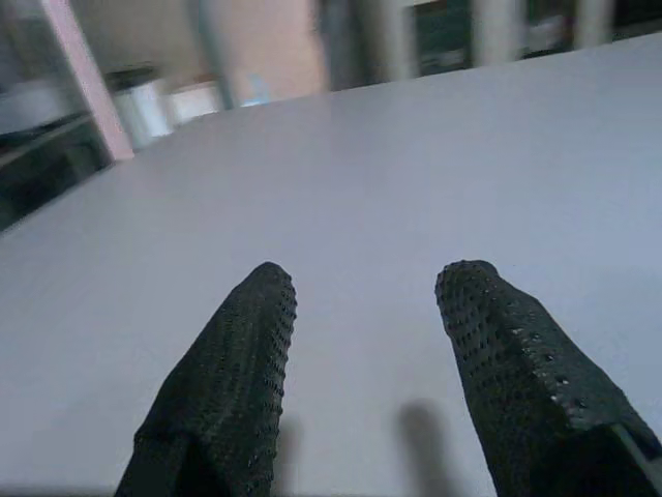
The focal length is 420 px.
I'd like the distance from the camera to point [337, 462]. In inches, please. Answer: 5.3 in
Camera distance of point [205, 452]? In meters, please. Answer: 0.056 m
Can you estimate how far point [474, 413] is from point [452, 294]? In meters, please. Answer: 0.025 m
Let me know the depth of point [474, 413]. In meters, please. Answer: 0.081 m
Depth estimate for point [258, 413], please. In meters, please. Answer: 0.067 m
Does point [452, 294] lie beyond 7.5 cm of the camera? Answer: yes
